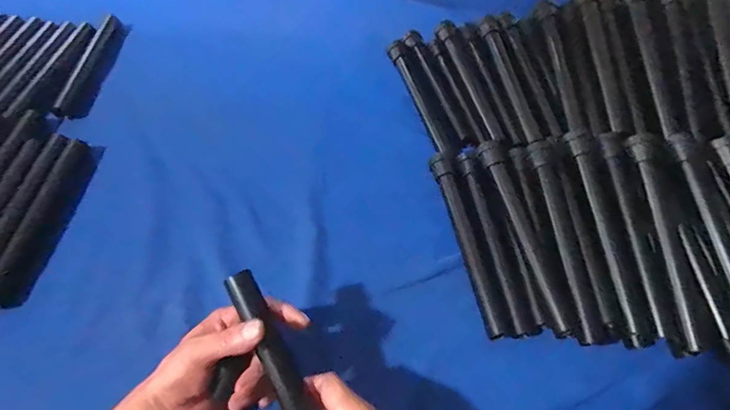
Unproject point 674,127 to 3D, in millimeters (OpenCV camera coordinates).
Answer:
(383, -96, 504)

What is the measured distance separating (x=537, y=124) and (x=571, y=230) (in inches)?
6.45

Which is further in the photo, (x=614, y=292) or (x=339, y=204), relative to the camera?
(x=339, y=204)

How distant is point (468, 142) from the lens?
0.588 metres

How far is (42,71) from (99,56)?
0.079 meters

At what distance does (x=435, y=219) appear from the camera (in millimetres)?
529

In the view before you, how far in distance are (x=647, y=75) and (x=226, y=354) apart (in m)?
0.603

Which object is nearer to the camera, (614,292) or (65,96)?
(614,292)

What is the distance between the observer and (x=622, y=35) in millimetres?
569

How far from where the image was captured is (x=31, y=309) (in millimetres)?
427

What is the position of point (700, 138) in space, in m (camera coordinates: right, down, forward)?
(0.414, -0.082, 0.503)

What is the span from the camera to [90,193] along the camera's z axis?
0.518 m

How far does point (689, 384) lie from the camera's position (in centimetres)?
43.4

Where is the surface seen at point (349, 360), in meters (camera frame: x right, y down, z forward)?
(-0.016, 0.162, 0.422)

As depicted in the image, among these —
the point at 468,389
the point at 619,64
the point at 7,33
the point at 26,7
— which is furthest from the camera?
the point at 26,7

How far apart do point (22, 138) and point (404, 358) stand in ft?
1.789

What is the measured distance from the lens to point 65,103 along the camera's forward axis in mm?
573

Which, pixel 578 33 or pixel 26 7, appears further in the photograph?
pixel 26 7

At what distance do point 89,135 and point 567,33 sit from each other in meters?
0.685

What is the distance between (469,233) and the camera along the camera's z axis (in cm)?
51.0

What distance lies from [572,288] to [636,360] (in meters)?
0.105

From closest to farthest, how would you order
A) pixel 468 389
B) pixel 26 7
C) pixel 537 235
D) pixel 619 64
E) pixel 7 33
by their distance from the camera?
pixel 468 389, pixel 537 235, pixel 619 64, pixel 7 33, pixel 26 7

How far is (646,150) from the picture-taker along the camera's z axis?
19.16 inches
